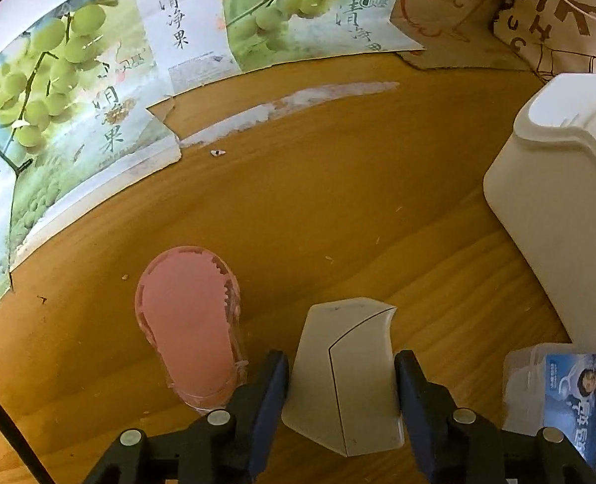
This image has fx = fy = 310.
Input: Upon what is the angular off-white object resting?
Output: A wooden tabletop
Input: Which object has the greater depth, the wooden table at (x=338, y=207) or the pink oval case at (x=190, y=325)? Answer in a sentence.
Output: That would be the wooden table.
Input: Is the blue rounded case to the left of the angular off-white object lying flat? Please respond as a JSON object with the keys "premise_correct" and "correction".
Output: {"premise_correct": false, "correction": "The rounded case lying there is pink, not blue."}
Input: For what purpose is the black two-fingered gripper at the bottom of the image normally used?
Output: Grasping and holding objects
Input: How far from the camera would you say the white wedge-shaped plastic block at (x=346, y=375) is? Answer in a sentence.
Output: The depth is 0.10 m.
